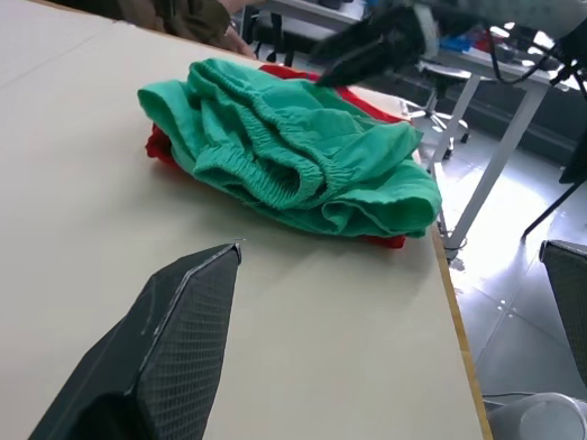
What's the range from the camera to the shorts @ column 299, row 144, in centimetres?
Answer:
Around 30.7 cm
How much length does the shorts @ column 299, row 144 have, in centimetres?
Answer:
Around 22.3 cm
